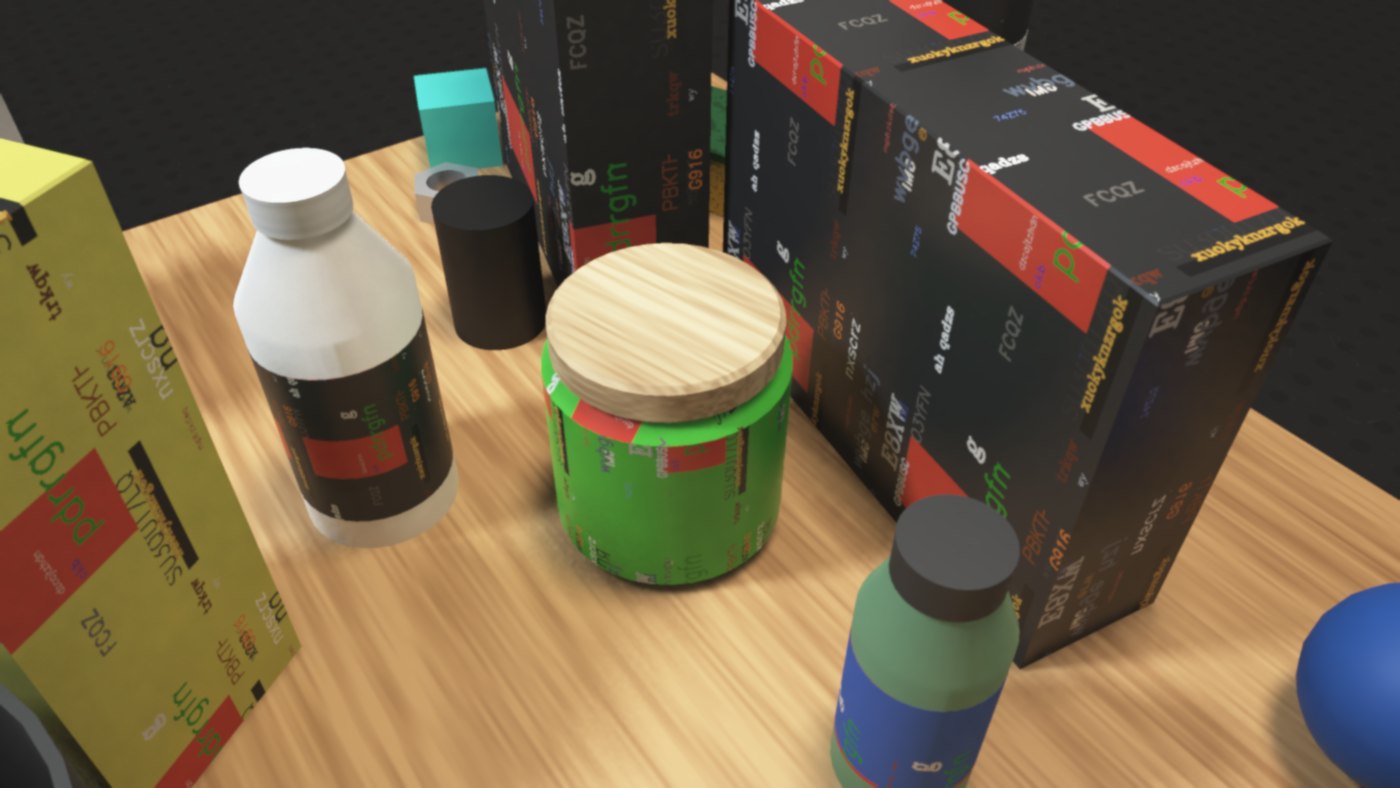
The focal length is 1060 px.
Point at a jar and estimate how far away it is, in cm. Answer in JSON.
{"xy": [667, 410], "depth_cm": 31.9}
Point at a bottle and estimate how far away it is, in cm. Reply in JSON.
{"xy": [928, 649], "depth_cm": 26.4}
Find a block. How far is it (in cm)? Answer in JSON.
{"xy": [459, 119], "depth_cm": 56.2}
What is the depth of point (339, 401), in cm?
34.1
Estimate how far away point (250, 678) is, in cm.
33.6
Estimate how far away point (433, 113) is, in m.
0.556
